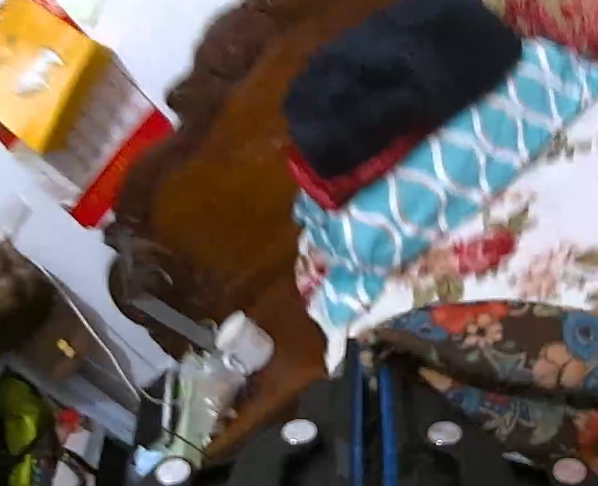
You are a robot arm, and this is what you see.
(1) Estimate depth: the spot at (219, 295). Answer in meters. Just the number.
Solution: 1.102
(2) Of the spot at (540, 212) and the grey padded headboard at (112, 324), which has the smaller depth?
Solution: No grey padded headboard visible
